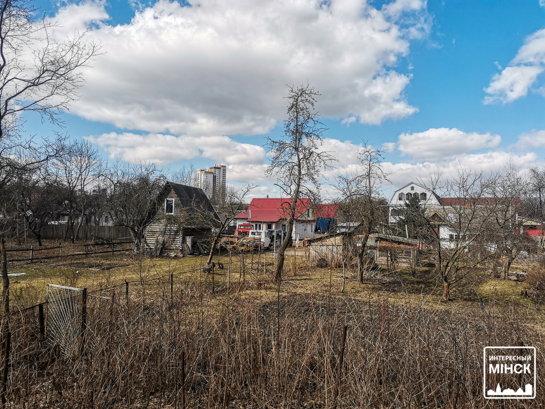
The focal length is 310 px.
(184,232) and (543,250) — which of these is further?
(184,232)

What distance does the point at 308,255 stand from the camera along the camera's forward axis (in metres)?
17.6

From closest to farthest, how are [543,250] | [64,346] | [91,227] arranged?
[64,346] < [543,250] < [91,227]

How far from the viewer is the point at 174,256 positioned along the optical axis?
2077 centimetres

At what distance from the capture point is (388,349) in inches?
149

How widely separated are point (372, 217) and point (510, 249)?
687 cm

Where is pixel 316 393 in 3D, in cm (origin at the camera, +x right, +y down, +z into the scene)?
(52, 225, 368)

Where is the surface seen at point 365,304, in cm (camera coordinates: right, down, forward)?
(240, 258, 800)

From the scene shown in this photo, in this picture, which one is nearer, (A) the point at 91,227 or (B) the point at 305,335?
(B) the point at 305,335

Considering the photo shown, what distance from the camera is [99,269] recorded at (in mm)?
13969

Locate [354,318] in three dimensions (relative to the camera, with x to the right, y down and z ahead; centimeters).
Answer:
(113, 156, 425)

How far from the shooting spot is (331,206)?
1523cm

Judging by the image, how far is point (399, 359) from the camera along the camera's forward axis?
3.67 m

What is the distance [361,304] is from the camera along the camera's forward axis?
8.36 m

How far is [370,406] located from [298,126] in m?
9.87

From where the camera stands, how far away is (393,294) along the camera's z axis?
10.2m

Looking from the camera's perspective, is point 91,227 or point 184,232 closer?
point 184,232

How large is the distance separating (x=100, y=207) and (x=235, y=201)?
20.9m

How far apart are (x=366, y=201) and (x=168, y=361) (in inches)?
378

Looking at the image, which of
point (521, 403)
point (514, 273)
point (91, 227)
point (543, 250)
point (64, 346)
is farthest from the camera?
point (91, 227)

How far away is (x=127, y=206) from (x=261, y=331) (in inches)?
809

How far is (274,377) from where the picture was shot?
141 inches

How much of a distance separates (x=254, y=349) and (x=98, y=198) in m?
33.2
